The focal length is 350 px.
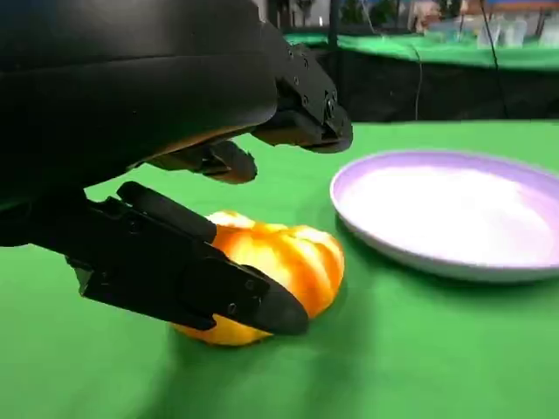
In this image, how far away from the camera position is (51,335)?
185 mm

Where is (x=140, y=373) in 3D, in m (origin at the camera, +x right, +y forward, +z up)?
(-0.068, 0.162, -0.078)

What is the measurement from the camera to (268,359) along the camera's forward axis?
0.167m

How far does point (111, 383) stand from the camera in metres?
0.157

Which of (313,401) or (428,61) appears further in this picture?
(428,61)

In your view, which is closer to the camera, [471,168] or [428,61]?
[471,168]

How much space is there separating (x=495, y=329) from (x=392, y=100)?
88.0 cm

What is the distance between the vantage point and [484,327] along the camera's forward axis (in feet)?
0.589

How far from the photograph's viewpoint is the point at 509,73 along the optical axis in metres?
0.852

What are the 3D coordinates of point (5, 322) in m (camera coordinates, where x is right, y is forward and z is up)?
(-0.160, 0.195, -0.065)

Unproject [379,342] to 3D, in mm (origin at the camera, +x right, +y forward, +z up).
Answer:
(48, 174, -67)

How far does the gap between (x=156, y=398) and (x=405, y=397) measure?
10.9 cm

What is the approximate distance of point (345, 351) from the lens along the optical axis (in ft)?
0.556

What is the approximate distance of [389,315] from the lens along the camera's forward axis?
0.190 metres

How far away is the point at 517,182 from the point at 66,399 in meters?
0.362

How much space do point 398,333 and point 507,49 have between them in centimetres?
94.4

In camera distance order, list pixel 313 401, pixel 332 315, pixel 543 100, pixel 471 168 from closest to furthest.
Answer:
pixel 313 401 < pixel 332 315 < pixel 471 168 < pixel 543 100

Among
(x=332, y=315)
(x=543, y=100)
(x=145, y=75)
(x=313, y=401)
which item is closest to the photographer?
(x=145, y=75)

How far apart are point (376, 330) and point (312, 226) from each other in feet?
0.373

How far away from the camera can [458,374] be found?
0.156 m

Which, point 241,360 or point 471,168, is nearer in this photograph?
point 241,360

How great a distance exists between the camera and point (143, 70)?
0.061 meters

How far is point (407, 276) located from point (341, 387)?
0.303 ft
